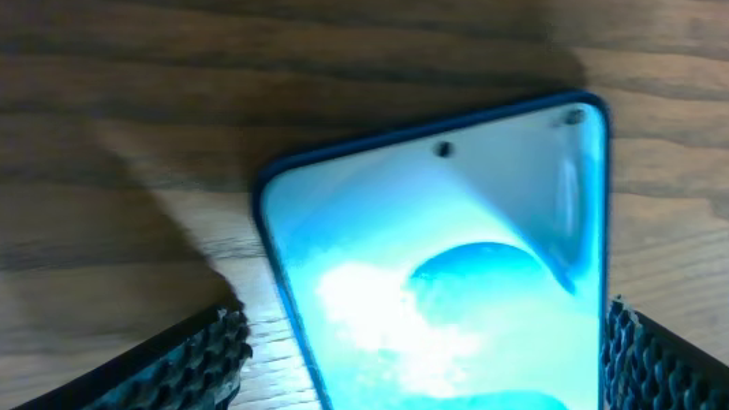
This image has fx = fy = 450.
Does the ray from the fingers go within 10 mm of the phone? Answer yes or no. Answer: no
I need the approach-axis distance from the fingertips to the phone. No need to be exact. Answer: approx. 7 mm
